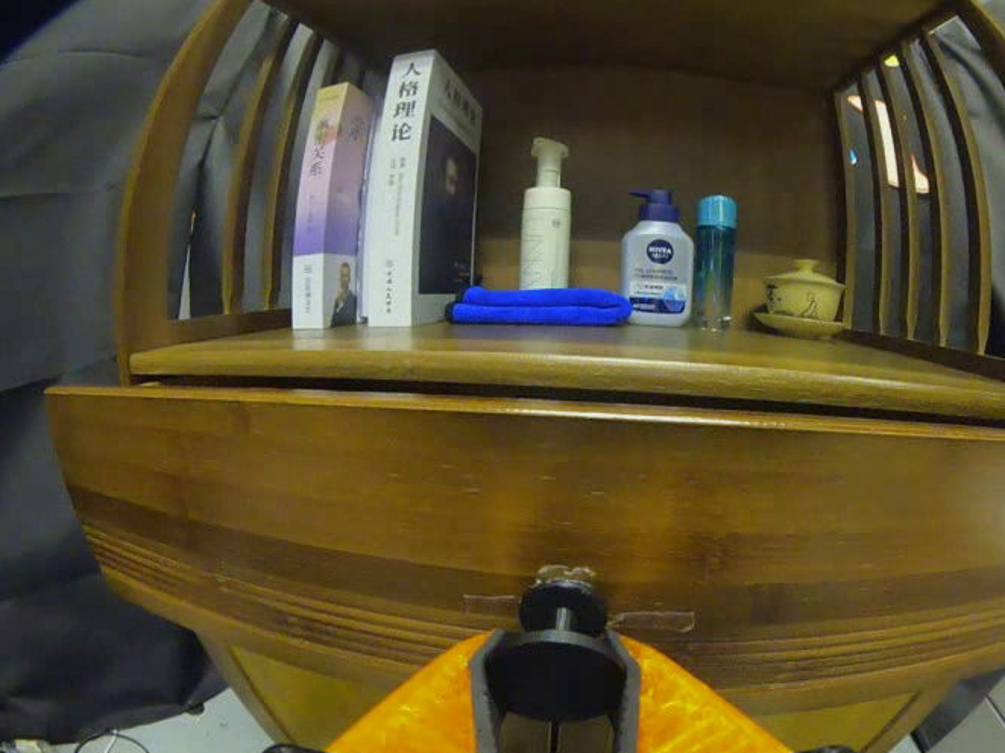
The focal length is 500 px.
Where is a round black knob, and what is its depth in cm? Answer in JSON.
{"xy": [557, 665], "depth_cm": 12.1}
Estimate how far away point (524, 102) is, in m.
0.443
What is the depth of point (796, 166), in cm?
44.5
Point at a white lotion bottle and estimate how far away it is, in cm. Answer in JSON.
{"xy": [659, 264], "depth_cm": 38.8}
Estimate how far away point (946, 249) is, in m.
0.274
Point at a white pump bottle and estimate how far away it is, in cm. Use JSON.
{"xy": [545, 219], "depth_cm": 38.9}
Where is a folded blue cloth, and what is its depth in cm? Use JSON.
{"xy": [541, 308], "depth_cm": 35.6}
